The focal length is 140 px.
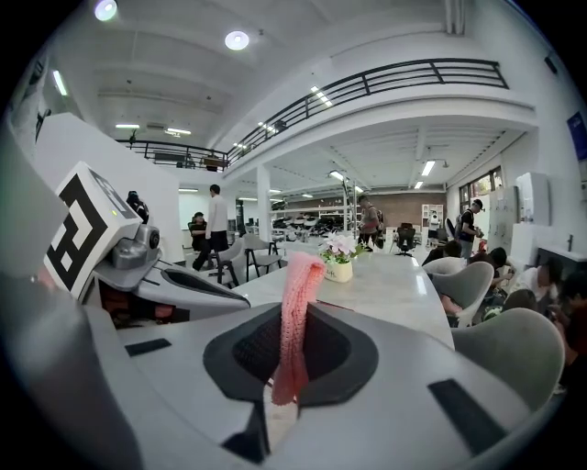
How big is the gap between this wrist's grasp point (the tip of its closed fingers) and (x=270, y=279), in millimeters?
507

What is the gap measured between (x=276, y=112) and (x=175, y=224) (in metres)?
3.740

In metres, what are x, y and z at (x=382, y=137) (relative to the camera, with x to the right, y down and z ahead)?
(1.755, -1.961, 2.203)

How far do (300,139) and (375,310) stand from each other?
293.6cm

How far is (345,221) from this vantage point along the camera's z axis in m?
2.142

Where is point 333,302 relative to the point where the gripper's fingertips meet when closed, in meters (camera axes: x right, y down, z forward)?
(0.122, 0.163, 0.293)

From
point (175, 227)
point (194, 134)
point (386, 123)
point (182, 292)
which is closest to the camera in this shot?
point (182, 292)

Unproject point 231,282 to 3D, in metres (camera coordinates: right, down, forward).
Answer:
(-0.634, 0.476, 1.234)

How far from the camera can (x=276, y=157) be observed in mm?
2906

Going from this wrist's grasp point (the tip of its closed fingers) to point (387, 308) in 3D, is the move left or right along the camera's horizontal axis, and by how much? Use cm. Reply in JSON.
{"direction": "right", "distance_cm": 27.3}

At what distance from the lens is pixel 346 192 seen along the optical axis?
6.902 ft

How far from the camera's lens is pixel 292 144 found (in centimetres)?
255.2

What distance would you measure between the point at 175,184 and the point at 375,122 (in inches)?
162.55

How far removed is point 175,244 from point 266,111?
157.75 inches

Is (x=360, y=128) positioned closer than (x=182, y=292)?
No

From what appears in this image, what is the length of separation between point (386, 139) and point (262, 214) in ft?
10.742

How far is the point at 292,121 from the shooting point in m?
2.771

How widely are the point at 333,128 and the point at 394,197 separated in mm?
4091

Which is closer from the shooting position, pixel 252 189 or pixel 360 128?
pixel 360 128

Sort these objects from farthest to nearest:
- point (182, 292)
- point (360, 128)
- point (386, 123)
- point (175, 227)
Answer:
point (175, 227) > point (360, 128) > point (386, 123) > point (182, 292)

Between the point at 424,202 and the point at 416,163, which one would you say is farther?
the point at 424,202

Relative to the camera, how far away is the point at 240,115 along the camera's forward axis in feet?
9.928

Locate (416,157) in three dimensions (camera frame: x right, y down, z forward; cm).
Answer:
(301.9, -191.3, 254.7)

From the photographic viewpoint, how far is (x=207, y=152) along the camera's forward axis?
4089 mm

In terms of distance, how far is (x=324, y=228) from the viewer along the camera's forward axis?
250.1cm

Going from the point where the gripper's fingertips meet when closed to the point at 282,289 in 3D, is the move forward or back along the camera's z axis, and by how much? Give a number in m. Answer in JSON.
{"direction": "forward", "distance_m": 0.388}

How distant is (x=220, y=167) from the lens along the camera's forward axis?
14.722 feet
